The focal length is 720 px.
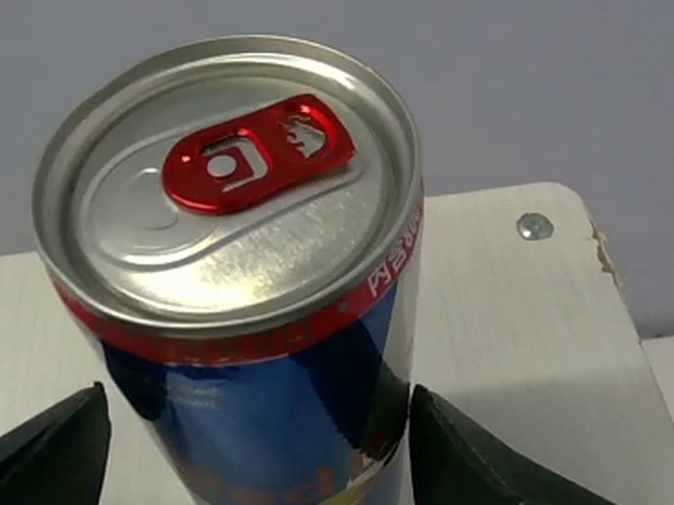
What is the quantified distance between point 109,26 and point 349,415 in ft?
0.949

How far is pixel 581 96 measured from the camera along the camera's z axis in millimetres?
416

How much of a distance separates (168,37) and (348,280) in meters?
0.298

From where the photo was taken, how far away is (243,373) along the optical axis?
8.8 centimetres

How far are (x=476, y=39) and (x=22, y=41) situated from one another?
22.1cm

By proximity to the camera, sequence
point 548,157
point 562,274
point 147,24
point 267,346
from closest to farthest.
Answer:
1. point 267,346
2. point 562,274
3. point 147,24
4. point 548,157

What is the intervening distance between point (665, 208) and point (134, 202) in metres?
0.482

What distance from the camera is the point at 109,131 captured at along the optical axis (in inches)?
3.87

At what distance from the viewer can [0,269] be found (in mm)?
259

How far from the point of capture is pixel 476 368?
22.5 centimetres

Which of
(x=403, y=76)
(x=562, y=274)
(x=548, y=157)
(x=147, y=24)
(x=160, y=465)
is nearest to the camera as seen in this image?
(x=160, y=465)

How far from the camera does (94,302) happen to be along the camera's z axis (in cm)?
8.3

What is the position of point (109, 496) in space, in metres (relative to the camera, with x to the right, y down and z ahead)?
(-0.067, 0.072, 0.203)

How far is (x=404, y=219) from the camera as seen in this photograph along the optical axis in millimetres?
89

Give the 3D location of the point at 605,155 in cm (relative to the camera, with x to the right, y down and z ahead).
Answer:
(16.1, -5.8, 45.5)

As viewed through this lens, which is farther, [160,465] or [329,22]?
[329,22]

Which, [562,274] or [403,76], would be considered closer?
[562,274]

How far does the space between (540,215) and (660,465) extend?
3.72 inches

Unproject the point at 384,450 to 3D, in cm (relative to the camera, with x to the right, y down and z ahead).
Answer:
(0.9, 3.7, 13.2)

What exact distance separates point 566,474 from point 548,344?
0.140 feet

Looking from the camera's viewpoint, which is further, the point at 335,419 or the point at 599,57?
the point at 599,57

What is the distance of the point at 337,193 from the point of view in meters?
0.090

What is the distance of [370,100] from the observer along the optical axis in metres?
0.098
